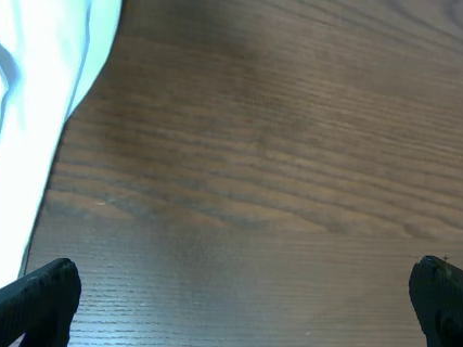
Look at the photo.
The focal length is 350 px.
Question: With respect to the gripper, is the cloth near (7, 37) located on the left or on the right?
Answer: Left.

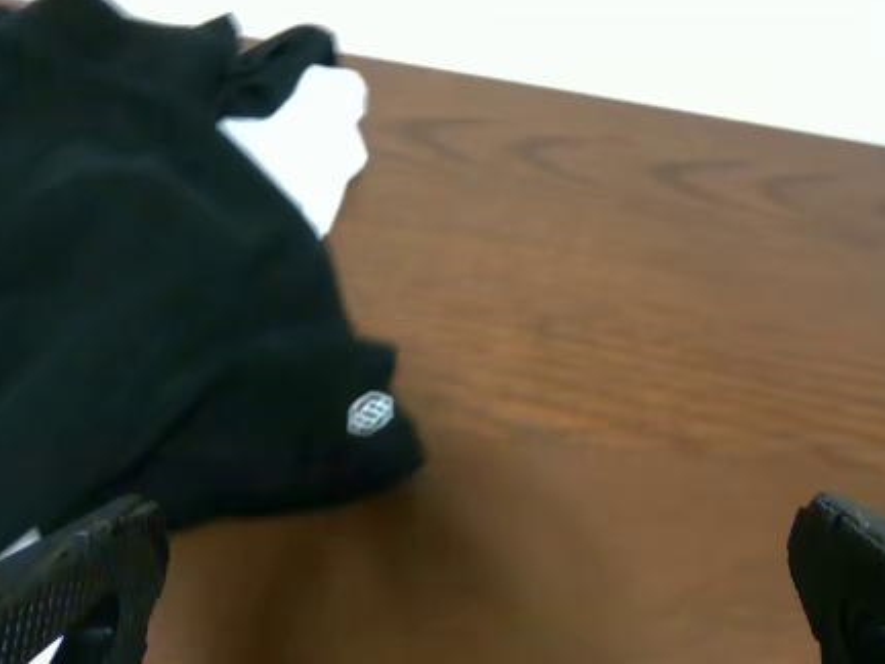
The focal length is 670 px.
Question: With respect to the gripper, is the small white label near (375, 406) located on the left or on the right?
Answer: Left.

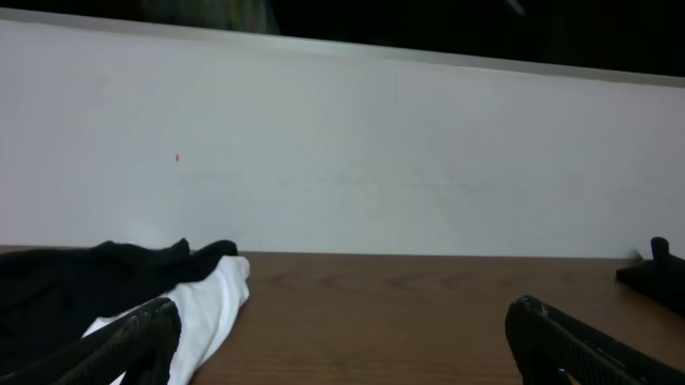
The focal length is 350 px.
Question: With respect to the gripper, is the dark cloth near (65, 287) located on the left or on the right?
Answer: Left.

